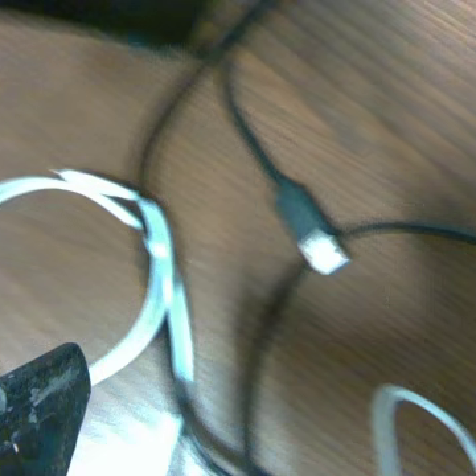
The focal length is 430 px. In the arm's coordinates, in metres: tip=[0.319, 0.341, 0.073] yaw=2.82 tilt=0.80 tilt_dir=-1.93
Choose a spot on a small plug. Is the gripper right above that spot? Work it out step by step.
Small plug: at (304, 218)
Where the gripper would land: (287, 397)
Gap right in the image ≈ 0.006 m
Gap up in the image ≈ 0.071 m
Image right, in the arm's axes = (cos(yaw), sin(yaw)) = (cos(2.82), sin(2.82)) = (-0.949, 0.316)
Image up, in the arm's axes = (-sin(yaw), cos(yaw)) = (-0.316, -0.949)
Move = gap right · image right + gap up · image up = 0.006 · (-0.949, 0.316) + 0.071 · (-0.316, -0.949) = (-0.028, -0.065) m
Target = tip + move = (0.319, 0.341) + (-0.028, -0.065) = (0.291, 0.276) m
Length of the move = √((-0.028)² + (-0.065)²) = 0.071 m
Lined up (within 0.02 m)? 0.071 ≥ 0.02, so no
